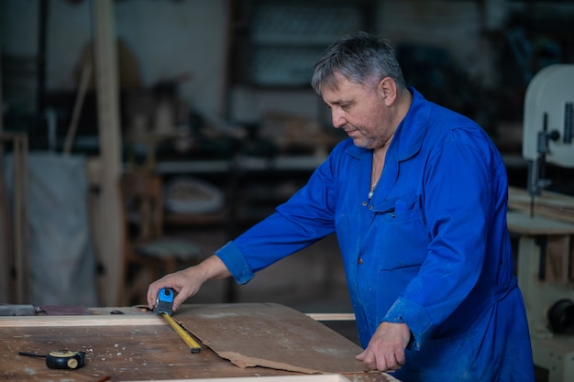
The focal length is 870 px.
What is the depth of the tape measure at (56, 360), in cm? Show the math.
Edge pixels: (18, 354), (85, 354)
True span ≈ 16.2 cm
Span in pixels = 85 - 18 = 67 px
Distance = focal length × true span / span in pixels = 870 × 16.2 / 67 = 210.4 cm
